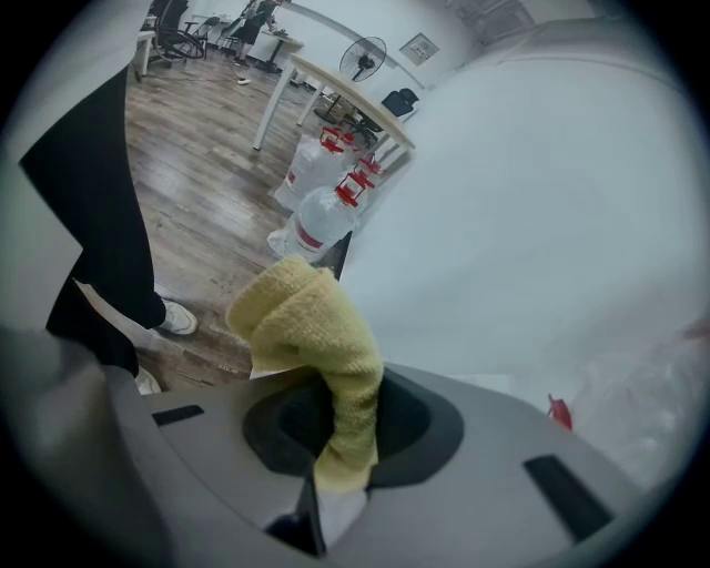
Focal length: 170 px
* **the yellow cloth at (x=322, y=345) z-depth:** 7.4 cm
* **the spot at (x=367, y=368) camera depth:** 7.8 cm
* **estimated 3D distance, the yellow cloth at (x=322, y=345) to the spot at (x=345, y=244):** 115.6 cm
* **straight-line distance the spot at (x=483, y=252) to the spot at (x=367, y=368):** 45.3 cm
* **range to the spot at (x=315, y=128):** 167.6 cm
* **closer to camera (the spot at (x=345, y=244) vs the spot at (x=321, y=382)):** The spot at (x=321, y=382)
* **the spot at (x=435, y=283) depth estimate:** 45.3 cm
